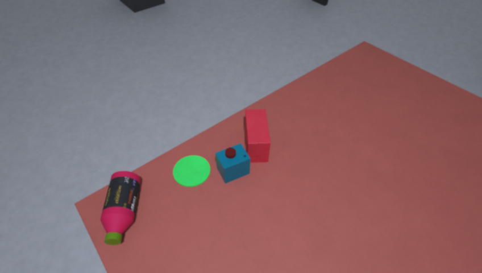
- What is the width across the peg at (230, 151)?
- 25 millimetres.
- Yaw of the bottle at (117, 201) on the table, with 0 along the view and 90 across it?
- 5 deg.
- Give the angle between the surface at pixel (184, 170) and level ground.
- 0 deg.
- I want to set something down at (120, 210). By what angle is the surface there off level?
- 27 deg.
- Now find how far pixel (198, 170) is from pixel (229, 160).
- 95 millimetres.
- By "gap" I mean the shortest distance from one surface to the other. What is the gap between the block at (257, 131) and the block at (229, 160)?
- 9 millimetres.
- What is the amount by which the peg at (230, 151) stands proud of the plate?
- 10 millimetres.
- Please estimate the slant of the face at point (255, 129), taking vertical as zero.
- 90 deg.
